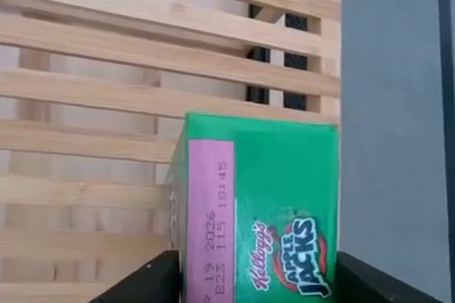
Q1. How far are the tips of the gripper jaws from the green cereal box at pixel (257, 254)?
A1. Roughly 1.7 cm

